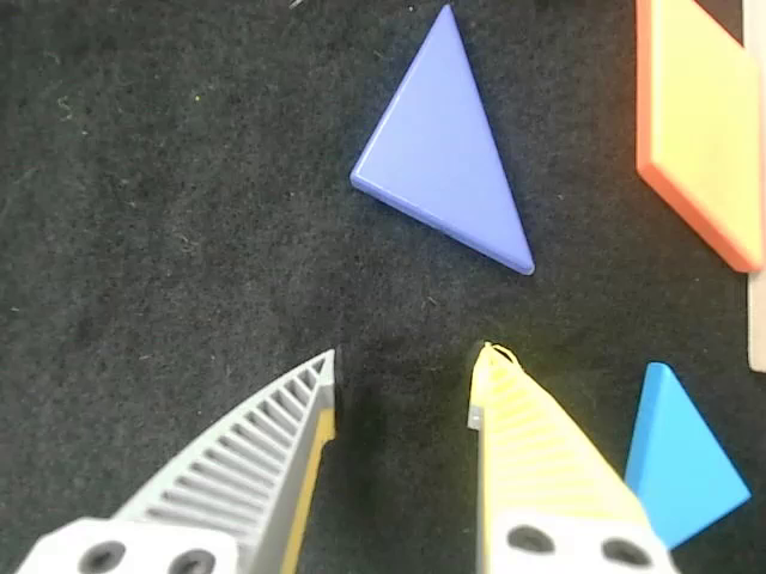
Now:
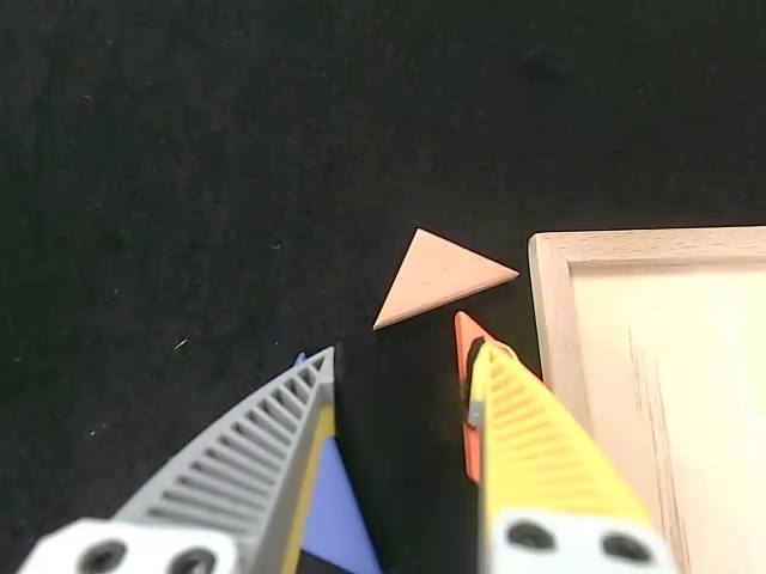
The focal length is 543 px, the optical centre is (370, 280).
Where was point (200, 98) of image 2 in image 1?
out of view
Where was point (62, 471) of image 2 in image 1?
[163, 138]
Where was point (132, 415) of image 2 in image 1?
[239, 81]
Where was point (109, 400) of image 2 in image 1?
[213, 62]
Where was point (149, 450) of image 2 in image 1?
[259, 121]
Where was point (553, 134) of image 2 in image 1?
out of view
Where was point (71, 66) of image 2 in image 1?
out of view
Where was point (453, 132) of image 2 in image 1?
out of view
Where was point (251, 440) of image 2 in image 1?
on the gripper
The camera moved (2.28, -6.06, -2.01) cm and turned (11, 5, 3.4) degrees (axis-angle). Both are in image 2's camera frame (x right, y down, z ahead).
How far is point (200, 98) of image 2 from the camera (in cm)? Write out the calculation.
Same point in image 1: out of view, so can't triangulate
Depth by eye ≈ 18.8 cm
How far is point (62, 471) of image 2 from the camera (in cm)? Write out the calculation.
Same point in image 1: (163, 138)
Lens distortion: small
Corrected for the turn = (163, 138) rotated by (-11, -5, -3.4) degrees = (109, 256)
Shift in y = 256 - 471 = -215 px
Pixels from centre = 256 - 280 = -24 px
Depth = (focal length × move down - pixels from centre × move ahead) / shift = (543 × (-6.06) - (-24) × (-2.01)) / (-215) = (-3290.58 - 48.24) / (-215) = -3338.82 / (-215) = 15.5 cm
